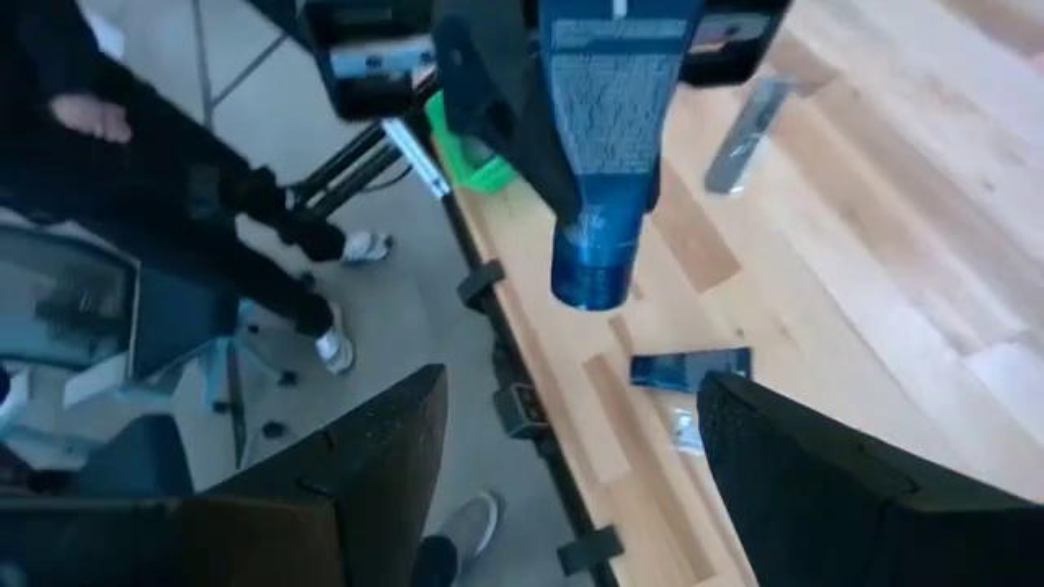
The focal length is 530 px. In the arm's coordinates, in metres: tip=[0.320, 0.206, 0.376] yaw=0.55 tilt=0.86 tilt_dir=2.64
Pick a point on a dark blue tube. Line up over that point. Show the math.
Dark blue tube: at (610, 64)
Spot straight below the gripper: (774, 467)
Gap right in the picture: about 0.008 m (measured in the arm's xy plane; from this camera angle, the point appears left of the landing spot)
Gap up in the picture: about 0.093 m
Picture right, in the arm's axes = (cos(yaw), sin(yaw)) = (cos(0.55), sin(0.55)) = (0.853, 0.523)
Picture up, in the arm's axes = (-sin(yaw), cos(yaw)) = (-0.523, 0.853)
Move = gap right * picture right + gap up * picture up = 0.008 * (0.853, 0.523) + 0.093 * (-0.523, 0.853) = (-0.042, 0.084) m
New position = tip + move = (0.320, 0.206) + (-0.042, 0.084) = (0.278, 0.290) m
Distance to move = sqrt((-0.042)^2 + 0.084^2) = 0.094 m
Already lined up (within 0.02 m)? 0.094 >= 0.02, so no
